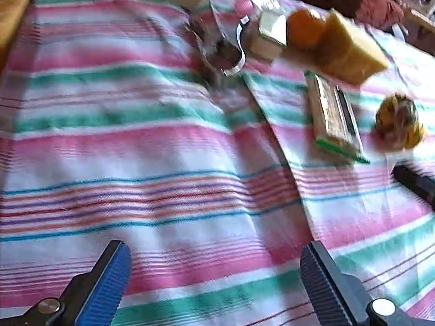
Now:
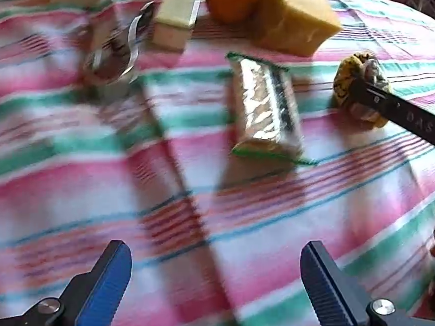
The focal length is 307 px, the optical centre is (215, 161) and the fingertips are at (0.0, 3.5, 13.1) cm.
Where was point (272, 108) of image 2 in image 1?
[341, 118]
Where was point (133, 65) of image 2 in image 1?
[242, 64]
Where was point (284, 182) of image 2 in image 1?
[345, 172]
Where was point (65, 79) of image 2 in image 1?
[180, 61]
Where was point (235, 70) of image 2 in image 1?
[311, 85]
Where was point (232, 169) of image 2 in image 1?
[312, 155]
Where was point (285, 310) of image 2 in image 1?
[351, 261]
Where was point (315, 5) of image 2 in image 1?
[371, 47]
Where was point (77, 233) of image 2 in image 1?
[200, 179]
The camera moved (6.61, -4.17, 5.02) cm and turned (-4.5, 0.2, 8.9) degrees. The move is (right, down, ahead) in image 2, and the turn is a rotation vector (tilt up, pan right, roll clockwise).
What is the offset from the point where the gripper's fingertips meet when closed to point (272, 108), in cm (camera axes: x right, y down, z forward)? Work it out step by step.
Same point in image 1: (341, 118)
Lens distortion: too large to triangulate
Depth: about 21.2 cm
Right of the camera = (x - centre x) * depth / focal length = (272 - 215) * 21.2 / 307 = 3.9 cm
Down from the camera = (y - centre y) * depth / focal length = (108 - 161) * 21.2 / 307 = -3.7 cm
From the fingertips = (right, down, depth) - fingertips = (3.9, -3.7, 21.2) - (0.0, 3.5, 13.1) = (3.9, -7.2, 8.1) cm
Between the fingers? no
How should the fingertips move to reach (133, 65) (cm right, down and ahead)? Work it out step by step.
Same point in image 1: (242, 64)
Lens distortion: small
With the camera's turn undone = (242, 64) rotated by (4.5, -0.2, -8.9) degrees = (224, 34)
Disparity in x = 224 - 133 = 91 px
Pixels from centre = 224 - 215 = 9 px
Depth = (focal length * move right - pixels from centre * move ahead) / disparity = (307 * 6.61 - 9 * 5.02) / 91 = (2029.27 - 45.18) / 91 = 1984.09 / 91 = 21.8 cm
Right of the camera: about -6.2 cm
Down from the camera: about -7.2 cm
From the fingertips = (right, down, depth) - fingertips = (-6.2, -7.2, 21.8) - (0.0, 3.5, 13.1) = (-6.2, -10.7, 8.7) cm
Between the fingers? no
